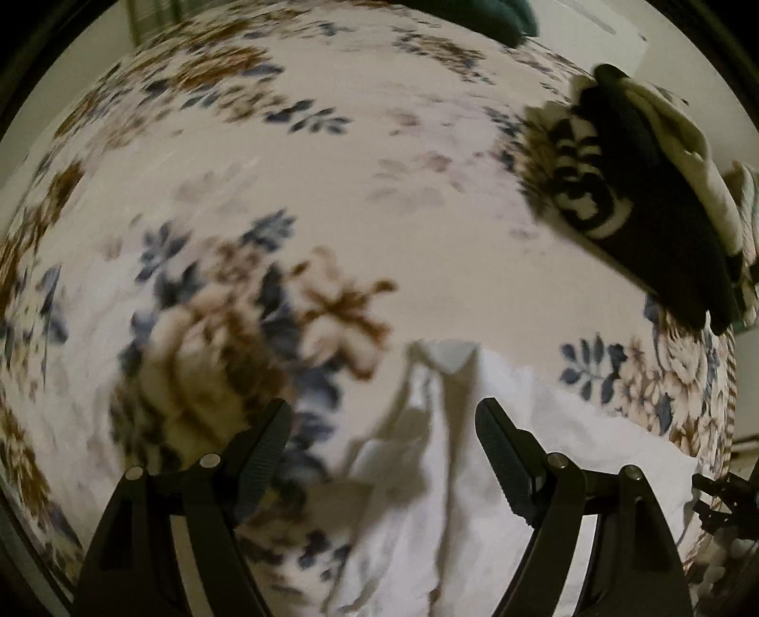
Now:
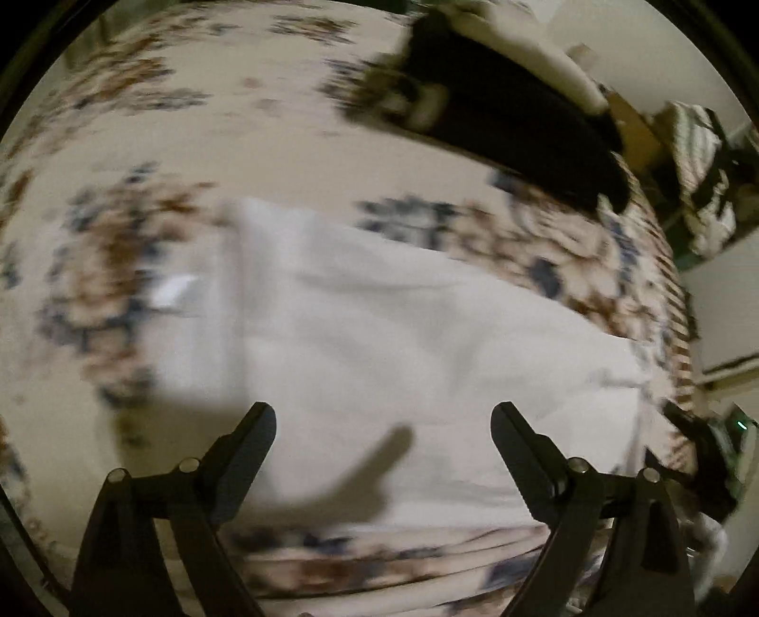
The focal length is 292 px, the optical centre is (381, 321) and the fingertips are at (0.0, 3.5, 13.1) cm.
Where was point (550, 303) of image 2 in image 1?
[664, 443]
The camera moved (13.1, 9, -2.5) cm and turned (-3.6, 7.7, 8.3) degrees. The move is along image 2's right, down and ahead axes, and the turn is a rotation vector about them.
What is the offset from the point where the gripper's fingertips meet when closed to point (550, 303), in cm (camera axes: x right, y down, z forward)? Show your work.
In image 1: (664, 443)
Lens distortion: too large to triangulate
Depth ≈ 22.8 cm
Right of the camera ≈ 14.9 cm
Down from the camera ≈ -1.6 cm
Offset = (right, down, depth) − fingertips = (14.9, -1.6, 22.8) − (0.0, 3.5, 13.1) = (14.9, -5.1, 9.7) cm
Between the fingers? no
